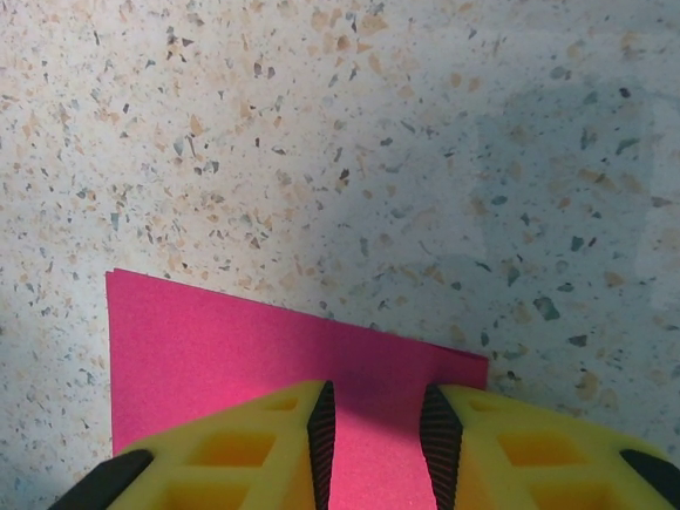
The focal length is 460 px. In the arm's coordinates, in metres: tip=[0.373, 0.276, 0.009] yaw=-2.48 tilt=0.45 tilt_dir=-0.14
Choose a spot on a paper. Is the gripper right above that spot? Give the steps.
Paper: pixel (199, 345)
Where the gripper would land: (386, 399)
Gap right in the picture ~ -0.047 m
Gap up in the picture ~ 0.006 m
Picture right, in the arm's axes = (cos(yaw), sin(yaw)) = (cos(-2.48), sin(-2.48)) = (-0.789, -0.614)
Picture up, in the arm's axes = (-sin(yaw), cos(yaw)) = (0.614, -0.789)
Move = gap right * picture right + gap up * picture up = -0.047 * (-0.789, -0.614) + 0.006 * (0.614, -0.789) = (0.041, 0.024) m
Target = tip + move = (0.373, 0.276) + (0.041, 0.024) = (0.414, 0.300) m
Length of the move = sqrt(0.041**2 + 0.024**2) = 0.048 m
Lined up (within 0.02 m)? 0.048 >= 0.02, so no
